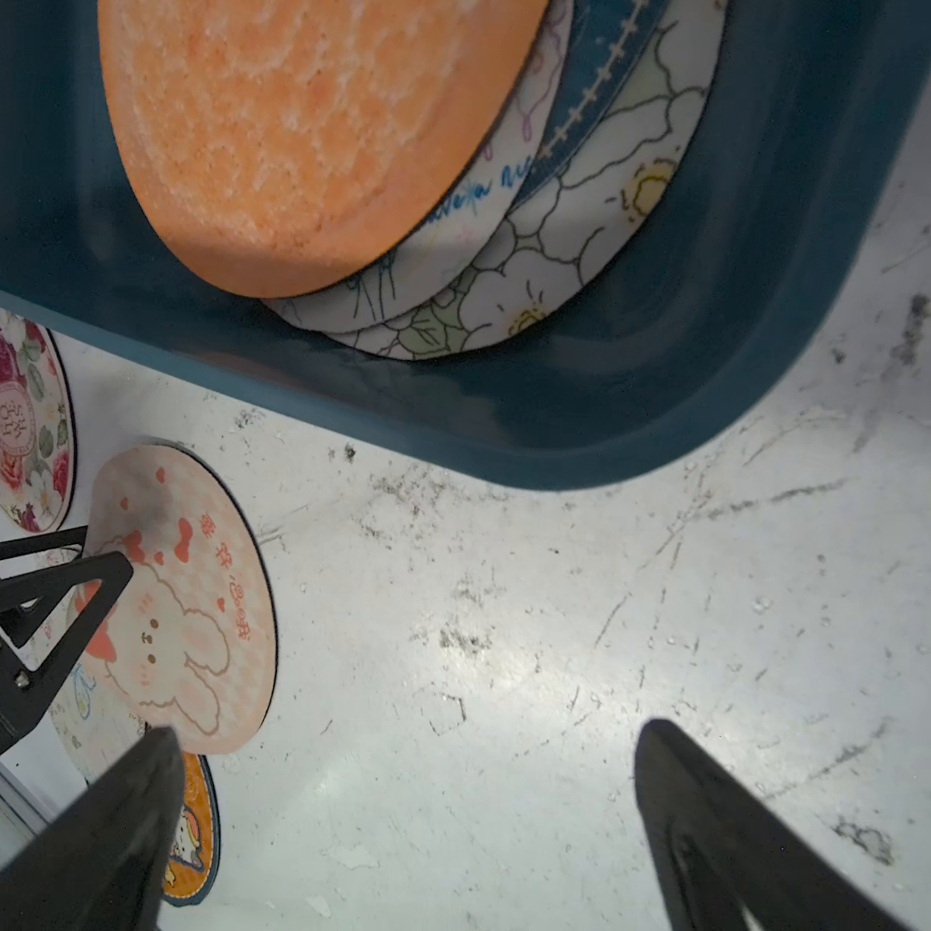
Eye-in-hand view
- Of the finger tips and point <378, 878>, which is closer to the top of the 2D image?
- the finger tips
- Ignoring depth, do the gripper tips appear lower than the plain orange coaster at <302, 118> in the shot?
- yes
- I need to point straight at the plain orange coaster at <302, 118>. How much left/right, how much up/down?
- 1.4 inches left and 4.1 inches up
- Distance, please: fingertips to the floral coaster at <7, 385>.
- approx. 17.3 inches
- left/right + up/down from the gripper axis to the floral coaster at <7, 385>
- 12.1 inches left and 1.8 inches down
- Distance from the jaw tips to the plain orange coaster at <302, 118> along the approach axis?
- approx. 5.7 inches
